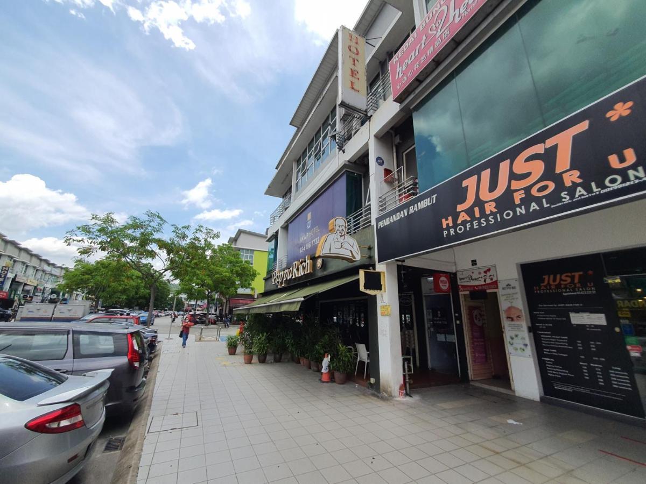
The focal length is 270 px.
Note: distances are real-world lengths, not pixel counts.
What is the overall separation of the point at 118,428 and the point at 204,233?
1356 cm

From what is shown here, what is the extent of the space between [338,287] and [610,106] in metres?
9.22

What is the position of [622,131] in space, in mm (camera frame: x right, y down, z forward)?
(3282, -1212, 2932)

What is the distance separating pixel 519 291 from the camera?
6.55 m

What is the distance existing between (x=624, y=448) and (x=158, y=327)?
111 ft

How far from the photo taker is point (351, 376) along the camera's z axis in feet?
28.2

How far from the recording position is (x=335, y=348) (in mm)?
8203

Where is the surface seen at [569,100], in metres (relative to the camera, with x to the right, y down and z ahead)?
(3.61, -2.08, 3.92)

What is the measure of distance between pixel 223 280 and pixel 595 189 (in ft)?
107

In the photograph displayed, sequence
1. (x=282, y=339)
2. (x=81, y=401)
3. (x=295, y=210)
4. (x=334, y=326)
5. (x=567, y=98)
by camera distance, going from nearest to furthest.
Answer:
(x=81, y=401) → (x=567, y=98) → (x=334, y=326) → (x=282, y=339) → (x=295, y=210)

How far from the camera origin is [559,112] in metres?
4.01

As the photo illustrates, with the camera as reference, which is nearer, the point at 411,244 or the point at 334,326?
the point at 411,244

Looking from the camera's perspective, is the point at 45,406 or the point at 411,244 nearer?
the point at 45,406

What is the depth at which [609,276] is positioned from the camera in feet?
17.0

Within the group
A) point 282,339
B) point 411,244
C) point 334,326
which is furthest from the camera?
point 282,339

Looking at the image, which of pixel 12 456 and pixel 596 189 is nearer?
pixel 12 456

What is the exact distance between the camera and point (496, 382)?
296 inches

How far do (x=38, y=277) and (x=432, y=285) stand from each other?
240 ft

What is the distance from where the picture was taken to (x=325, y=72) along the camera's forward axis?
43.2 ft

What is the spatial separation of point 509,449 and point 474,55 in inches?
282

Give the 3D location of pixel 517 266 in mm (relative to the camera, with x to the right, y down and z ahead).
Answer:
(4858, 613, 6699)

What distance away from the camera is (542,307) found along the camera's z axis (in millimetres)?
6152

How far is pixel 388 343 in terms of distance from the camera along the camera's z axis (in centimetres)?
654
